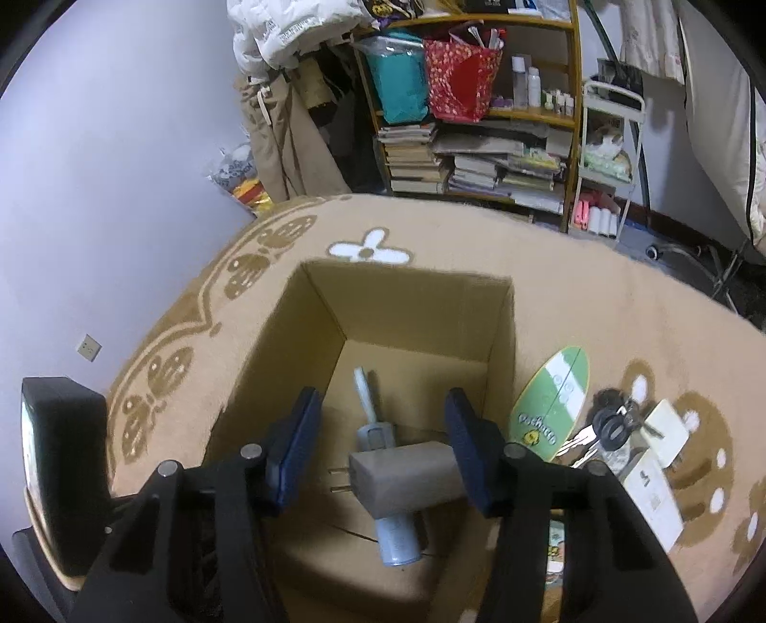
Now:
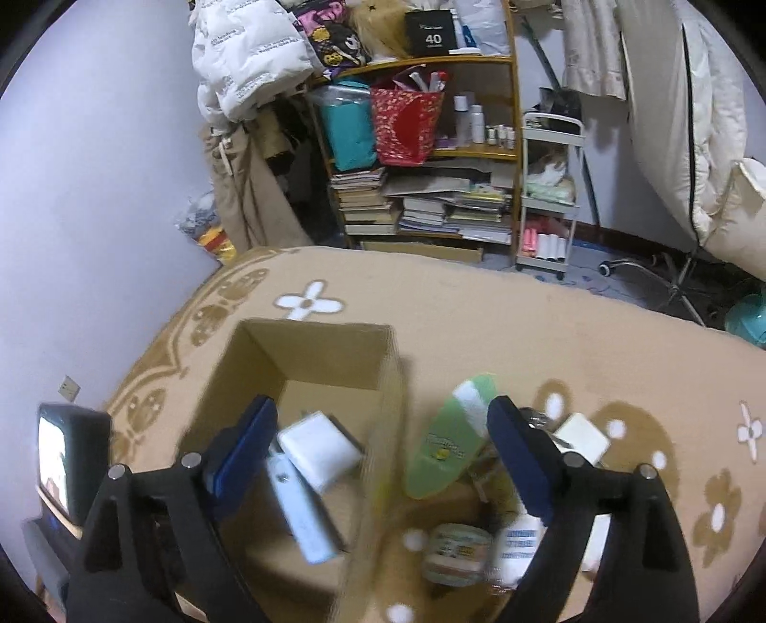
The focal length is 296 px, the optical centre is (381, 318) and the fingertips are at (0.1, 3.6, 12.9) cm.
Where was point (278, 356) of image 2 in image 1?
[341, 310]
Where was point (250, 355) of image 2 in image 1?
[308, 306]
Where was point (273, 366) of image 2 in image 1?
[333, 322]
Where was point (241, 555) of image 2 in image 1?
[278, 552]
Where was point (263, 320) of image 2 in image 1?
[332, 261]
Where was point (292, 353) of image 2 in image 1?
[361, 305]
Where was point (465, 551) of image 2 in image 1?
[553, 551]
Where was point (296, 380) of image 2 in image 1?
[356, 341]
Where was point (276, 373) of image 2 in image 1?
[335, 331]
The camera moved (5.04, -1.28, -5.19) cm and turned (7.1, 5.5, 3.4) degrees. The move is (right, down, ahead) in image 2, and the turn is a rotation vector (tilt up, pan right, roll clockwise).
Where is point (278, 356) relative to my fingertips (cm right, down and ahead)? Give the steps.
Match in image 1: (341, 310)
Lens distortion: too large to triangulate
Estimated depth ≈ 28.9 cm
Right of the camera ≈ -10.6 cm
Down from the camera ≈ 3.9 cm
Offset = (right, down, depth) − fingertips = (-10.6, 3.9, 28.9) − (0.1, 3.6, 12.9) = (-10.7, 0.3, 16.0) cm
Between the fingers? no
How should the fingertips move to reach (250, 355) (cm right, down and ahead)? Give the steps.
Match in image 1: (308, 306)
Lens distortion: too large to triangulate
Estimated depth ≈ 26.5 cm
Right of the camera ≈ -12.6 cm
Down from the camera ≈ 3.6 cm
Offset = (right, down, depth) − fingertips = (-12.6, 3.6, 26.5) − (0.1, 3.6, 12.9) = (-12.7, 0.0, 13.6) cm
Between the fingers? no
